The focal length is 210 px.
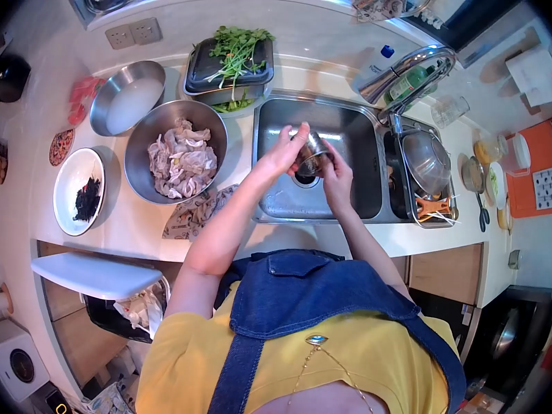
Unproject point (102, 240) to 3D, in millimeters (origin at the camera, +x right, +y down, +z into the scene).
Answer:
(-468, 90, 425)

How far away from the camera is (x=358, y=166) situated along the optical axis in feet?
2.38

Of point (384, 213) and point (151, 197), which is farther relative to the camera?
point (384, 213)

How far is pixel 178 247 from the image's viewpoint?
462 mm

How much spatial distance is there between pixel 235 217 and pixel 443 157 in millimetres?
700

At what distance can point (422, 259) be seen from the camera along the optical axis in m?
1.14

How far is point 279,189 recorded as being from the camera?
2.447 ft

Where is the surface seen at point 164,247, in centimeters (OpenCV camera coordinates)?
(-26.9, 9.8, 45.5)

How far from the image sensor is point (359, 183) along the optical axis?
721 millimetres

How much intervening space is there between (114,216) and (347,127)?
0.81 m

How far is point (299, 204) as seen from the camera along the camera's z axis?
0.76 m

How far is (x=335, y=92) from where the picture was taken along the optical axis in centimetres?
57.6

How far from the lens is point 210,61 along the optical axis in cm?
39.9

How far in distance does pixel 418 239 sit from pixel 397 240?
0.09 metres

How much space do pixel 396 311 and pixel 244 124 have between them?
52.4cm

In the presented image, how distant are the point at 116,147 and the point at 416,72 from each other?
91.9 centimetres

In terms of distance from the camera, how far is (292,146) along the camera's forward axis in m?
0.33

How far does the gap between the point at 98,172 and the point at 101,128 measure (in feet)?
0.42

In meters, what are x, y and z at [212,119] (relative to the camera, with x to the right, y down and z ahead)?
(-0.154, -0.212, 0.465)
